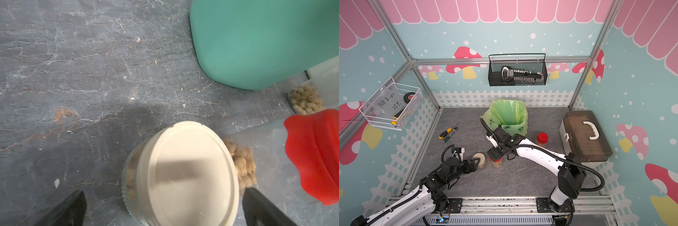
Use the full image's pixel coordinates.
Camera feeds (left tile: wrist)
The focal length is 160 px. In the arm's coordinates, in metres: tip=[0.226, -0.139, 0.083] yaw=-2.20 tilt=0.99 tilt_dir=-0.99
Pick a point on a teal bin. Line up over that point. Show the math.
Teal bin: at (264, 36)
Where the gripper would land: (162, 200)
Offset right in the image ≈ 0.119 m
Offset up in the image ≈ 0.157 m
Image right, in the arm's axes = (cos(yaw), sin(yaw)) = (cos(-2.20), sin(-2.20)) = (-0.589, -0.808)
Image up, in the arm's axes = (-sin(yaw), cos(yaw)) = (0.808, -0.589)
Move = offset right × image right + offset up × image up = 0.119 × (-0.589, -0.808) + 0.157 × (0.808, -0.589) = (0.057, -0.189) m
New position = tip + move = (0.226, -0.139) + (0.057, -0.189) = (0.283, -0.328) m
Length of the move = √(0.057² + (-0.189)²) = 0.197 m
Lined up already (within 0.02 m)? 0.197 ≥ 0.02, so no
